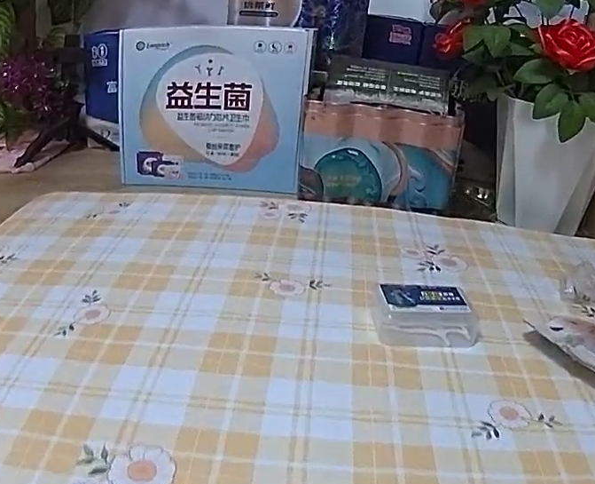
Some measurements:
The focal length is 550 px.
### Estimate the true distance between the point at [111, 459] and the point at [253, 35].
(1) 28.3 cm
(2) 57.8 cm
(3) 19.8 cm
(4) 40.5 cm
2

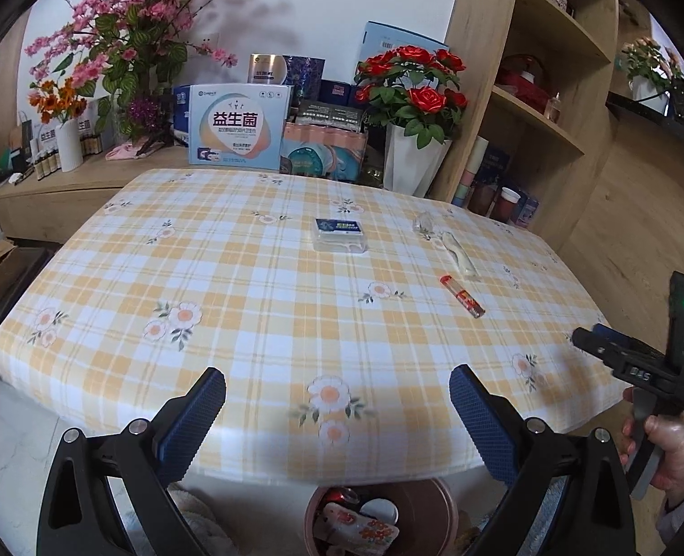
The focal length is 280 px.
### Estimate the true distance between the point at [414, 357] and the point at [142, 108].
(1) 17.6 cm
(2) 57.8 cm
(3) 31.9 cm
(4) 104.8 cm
4

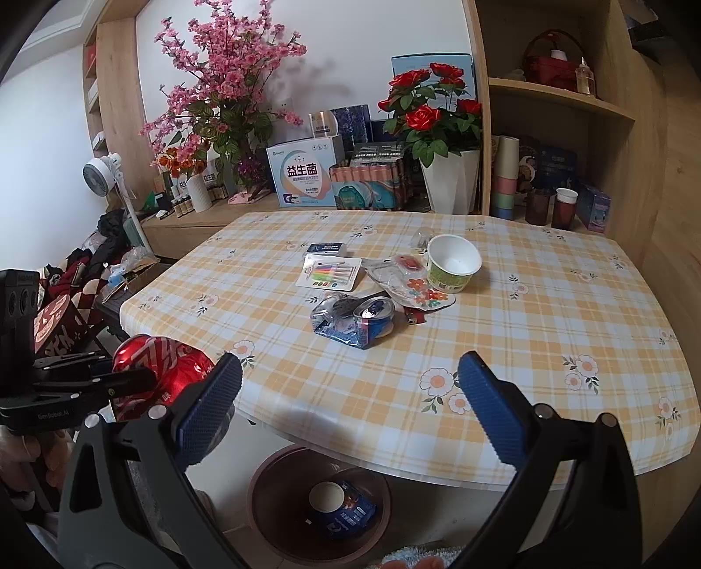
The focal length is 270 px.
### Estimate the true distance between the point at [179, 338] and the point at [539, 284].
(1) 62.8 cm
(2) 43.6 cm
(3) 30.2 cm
1

